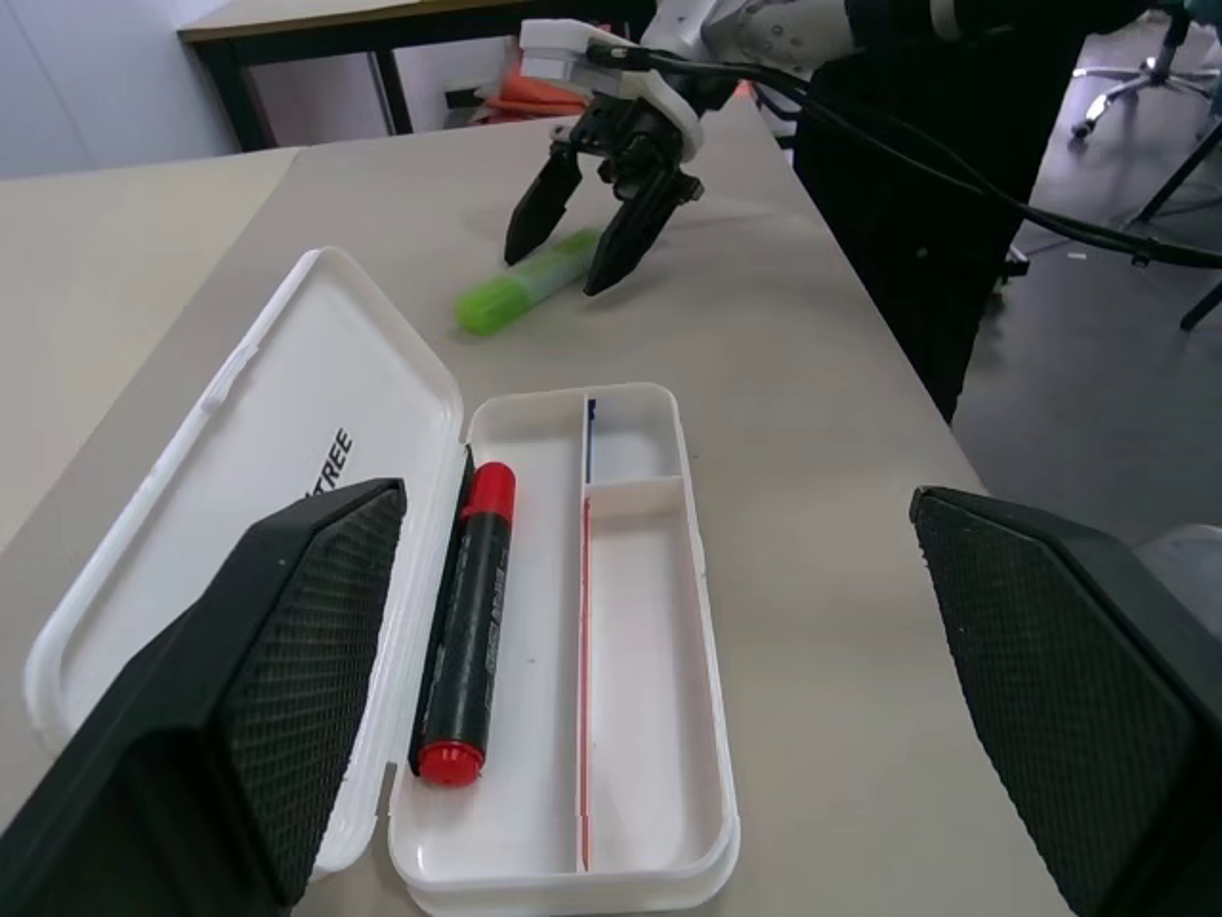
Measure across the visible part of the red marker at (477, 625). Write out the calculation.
Physical size: about 1.6 cm
Opposite edges: (447, 621), (498, 628)
Size in pixels = sqrt((498 - 447)^2 + (628 - 621)^2) = 51 px
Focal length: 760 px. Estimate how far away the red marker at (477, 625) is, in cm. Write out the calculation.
Depth = focal length * physical size / size in pixels = 760 * 1.6 / 51 = 23.8 cm
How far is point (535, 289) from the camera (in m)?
0.418
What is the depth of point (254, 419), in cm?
20.7
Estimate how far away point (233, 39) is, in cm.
96.9
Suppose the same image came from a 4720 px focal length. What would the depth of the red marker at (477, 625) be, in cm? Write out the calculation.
Depth = focal length * physical size / size in pixels = 4720 * 1.6 / 51 = 148.1 cm
